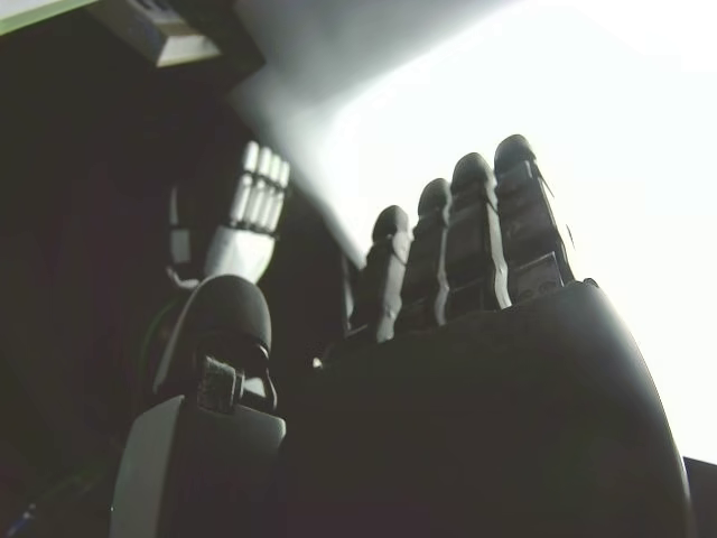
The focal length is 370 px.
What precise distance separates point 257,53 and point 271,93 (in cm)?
6.1

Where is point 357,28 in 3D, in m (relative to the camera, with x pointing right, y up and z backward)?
(-0.030, 0.300, -0.427)

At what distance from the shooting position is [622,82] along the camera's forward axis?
1.122 ft

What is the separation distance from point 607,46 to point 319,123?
38.0 cm

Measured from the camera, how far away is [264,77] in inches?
21.52

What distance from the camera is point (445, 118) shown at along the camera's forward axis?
45.4 centimetres

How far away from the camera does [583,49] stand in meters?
0.339

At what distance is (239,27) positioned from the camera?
0.489 m

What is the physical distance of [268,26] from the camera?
481mm

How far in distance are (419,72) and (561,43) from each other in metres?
0.153

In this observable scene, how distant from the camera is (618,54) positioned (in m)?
0.328

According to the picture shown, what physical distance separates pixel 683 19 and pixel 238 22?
49.9 cm

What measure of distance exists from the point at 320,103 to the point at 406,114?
138 mm

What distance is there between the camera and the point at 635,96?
34.4cm

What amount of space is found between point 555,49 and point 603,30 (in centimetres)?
4.2

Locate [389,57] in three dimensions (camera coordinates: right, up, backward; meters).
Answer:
(0.007, 0.269, -0.433)

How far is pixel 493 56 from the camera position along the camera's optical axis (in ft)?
1.247

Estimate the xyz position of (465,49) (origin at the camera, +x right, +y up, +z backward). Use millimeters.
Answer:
(86, 249, -388)
